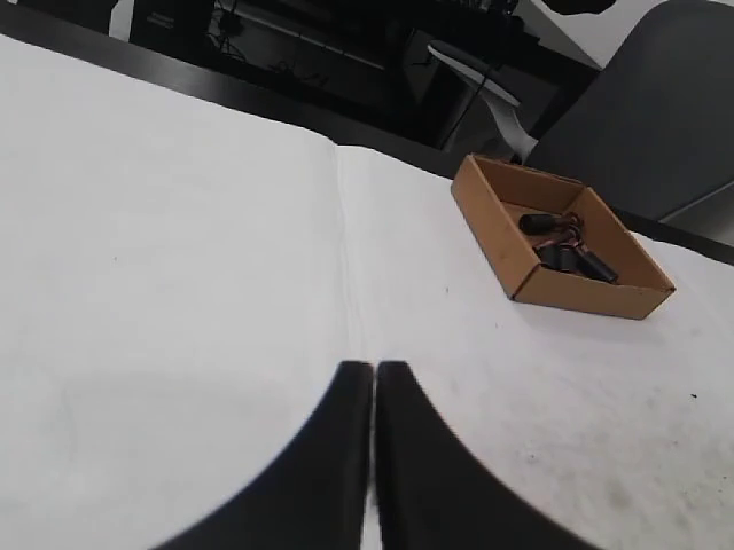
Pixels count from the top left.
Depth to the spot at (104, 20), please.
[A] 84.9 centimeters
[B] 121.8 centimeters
B

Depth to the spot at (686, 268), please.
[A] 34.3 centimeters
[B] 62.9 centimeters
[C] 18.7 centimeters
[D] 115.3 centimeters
B

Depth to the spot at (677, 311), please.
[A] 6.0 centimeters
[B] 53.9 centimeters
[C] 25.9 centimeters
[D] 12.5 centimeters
B

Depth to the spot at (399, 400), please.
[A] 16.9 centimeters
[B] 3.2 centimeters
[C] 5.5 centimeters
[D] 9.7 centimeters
D

